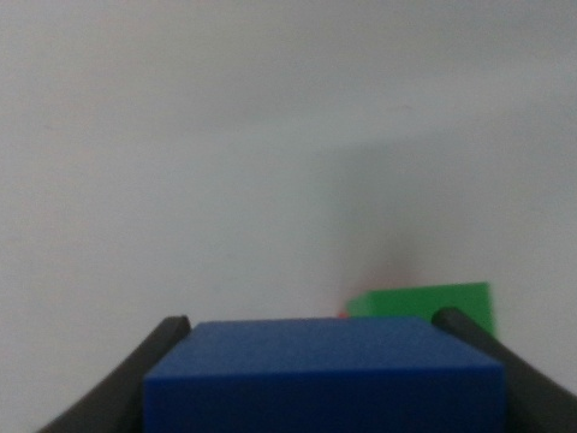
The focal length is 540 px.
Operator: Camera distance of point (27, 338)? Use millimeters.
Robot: Approximately 300 millimeters.
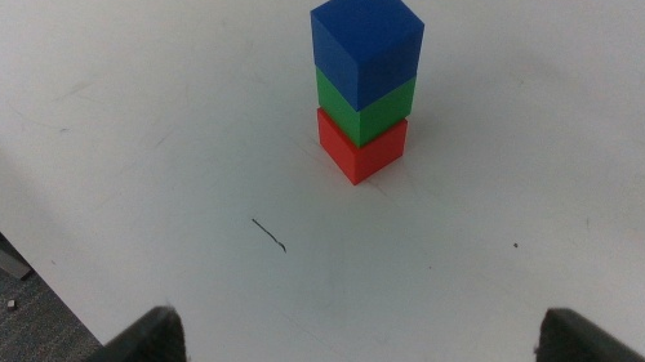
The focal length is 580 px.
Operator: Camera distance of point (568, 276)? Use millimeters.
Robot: Approximately 426 millimeters.
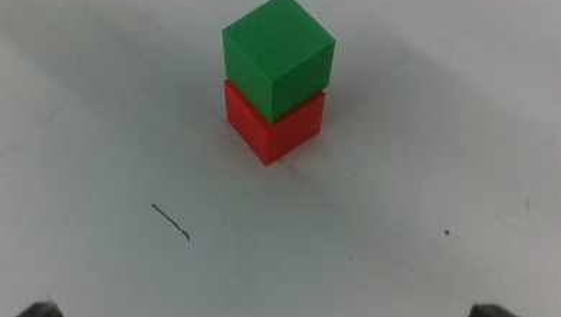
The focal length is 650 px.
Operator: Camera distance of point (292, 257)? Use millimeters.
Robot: Approximately 434 millimeters.
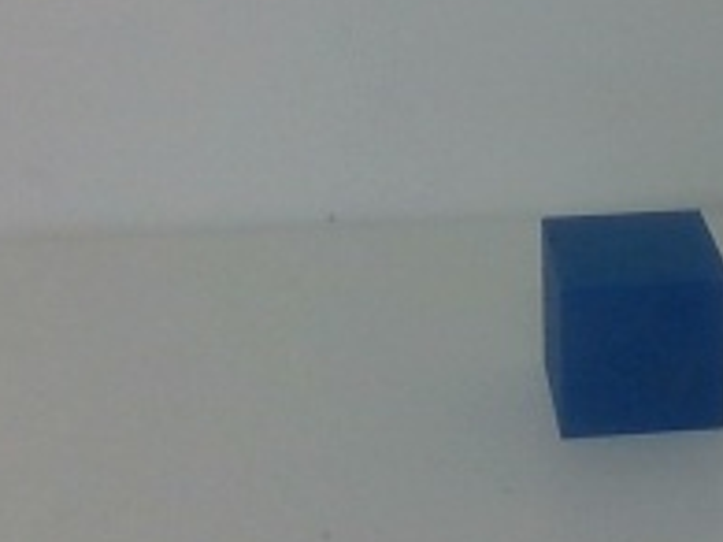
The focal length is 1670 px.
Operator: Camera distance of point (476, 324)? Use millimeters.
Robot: Approximately 580 millimeters.
